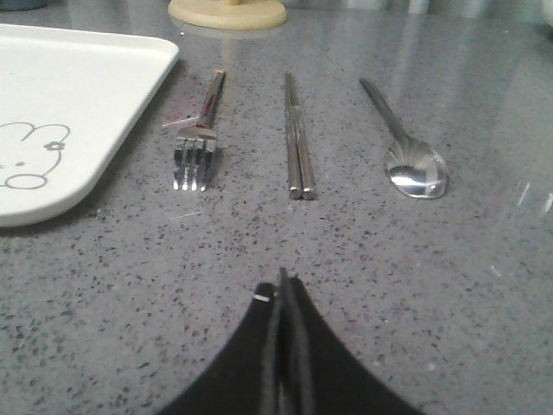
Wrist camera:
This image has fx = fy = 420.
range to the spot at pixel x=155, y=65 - 0.374 meters
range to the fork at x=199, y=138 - 0.246 meters
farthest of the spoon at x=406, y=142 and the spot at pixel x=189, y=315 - the spoon at x=406, y=142
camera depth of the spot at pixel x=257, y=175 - 0.248 meters
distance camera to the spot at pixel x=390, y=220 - 0.222 meters
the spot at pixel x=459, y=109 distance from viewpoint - 0.348 meters
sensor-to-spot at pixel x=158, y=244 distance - 0.195 meters
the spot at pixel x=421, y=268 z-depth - 0.194 meters
